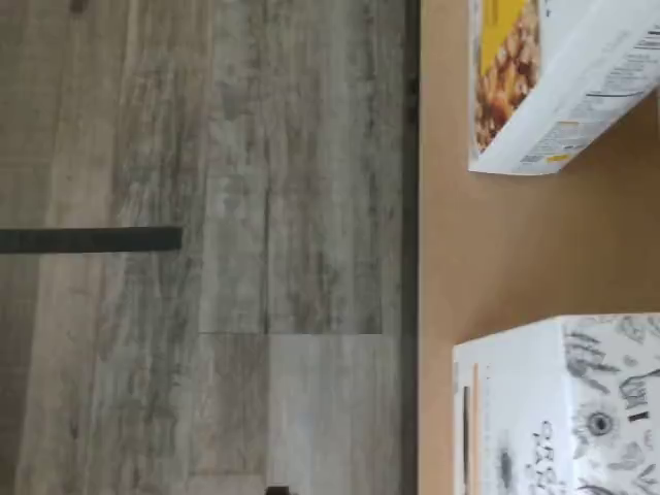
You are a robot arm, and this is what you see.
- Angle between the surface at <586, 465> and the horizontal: 17°
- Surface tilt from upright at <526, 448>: 2°
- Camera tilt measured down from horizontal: 78°
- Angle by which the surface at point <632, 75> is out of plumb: 0°
